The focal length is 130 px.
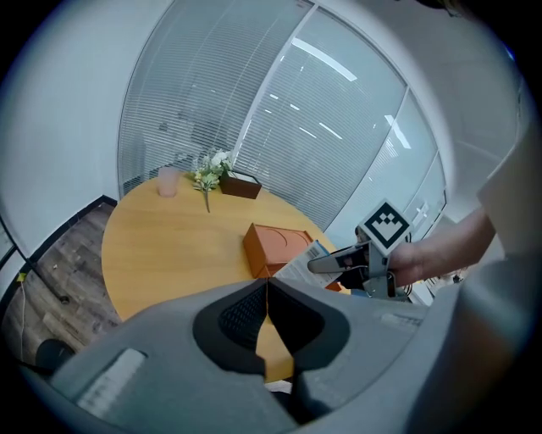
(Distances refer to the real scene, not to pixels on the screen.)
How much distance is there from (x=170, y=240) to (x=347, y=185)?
1.363 metres

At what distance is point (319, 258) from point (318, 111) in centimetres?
106.0

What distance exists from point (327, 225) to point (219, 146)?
4.205ft

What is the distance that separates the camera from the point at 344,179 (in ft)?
3.548

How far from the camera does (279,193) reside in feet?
3.598

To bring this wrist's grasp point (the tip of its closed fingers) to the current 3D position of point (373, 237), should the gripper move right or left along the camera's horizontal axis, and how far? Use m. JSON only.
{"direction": "right", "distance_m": 0.144}

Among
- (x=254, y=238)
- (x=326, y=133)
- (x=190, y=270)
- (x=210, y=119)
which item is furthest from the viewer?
(x=326, y=133)

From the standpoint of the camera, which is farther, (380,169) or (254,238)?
(380,169)

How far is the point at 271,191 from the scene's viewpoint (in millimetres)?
1075

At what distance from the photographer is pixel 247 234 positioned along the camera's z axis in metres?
0.405

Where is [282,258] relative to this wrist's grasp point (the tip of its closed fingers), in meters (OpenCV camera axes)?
(0.024, 0.064, 0.230)

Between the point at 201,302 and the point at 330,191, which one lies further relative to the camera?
the point at 330,191

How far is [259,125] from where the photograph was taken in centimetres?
80.2

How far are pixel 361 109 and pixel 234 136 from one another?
1.077 m

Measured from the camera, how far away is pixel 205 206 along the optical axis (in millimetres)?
485

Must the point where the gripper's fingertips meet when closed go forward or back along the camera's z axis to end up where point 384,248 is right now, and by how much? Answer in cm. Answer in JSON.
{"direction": "forward", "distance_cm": 3.5}

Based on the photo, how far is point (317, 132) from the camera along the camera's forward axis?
857 mm

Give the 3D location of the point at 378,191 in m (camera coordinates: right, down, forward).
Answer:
(1.209, -0.265, 1.181)

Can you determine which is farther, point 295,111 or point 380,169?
point 380,169

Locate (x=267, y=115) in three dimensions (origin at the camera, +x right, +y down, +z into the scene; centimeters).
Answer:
(-2.6, -70.7, 76.9)

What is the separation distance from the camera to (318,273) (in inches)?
8.89

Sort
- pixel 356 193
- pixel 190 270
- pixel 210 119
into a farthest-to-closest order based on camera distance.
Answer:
pixel 356 193, pixel 210 119, pixel 190 270

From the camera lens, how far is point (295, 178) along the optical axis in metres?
1.039

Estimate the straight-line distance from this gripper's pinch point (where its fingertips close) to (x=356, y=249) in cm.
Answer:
14.9

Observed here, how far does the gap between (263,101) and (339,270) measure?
3.416ft

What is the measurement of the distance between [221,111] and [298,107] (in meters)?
0.548

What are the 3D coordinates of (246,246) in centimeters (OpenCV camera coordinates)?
(-7.6, 9.7, 39.4)
